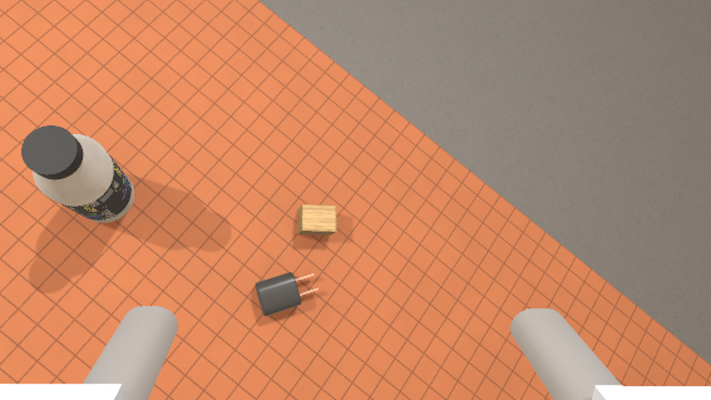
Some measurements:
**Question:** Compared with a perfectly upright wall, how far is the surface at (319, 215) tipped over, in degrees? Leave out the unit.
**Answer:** 90

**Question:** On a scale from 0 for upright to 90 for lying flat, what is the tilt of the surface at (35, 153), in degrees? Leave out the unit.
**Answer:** 90

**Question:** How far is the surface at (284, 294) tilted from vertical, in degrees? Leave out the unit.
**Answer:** 89

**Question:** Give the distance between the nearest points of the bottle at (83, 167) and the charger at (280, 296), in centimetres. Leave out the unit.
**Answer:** 12.5

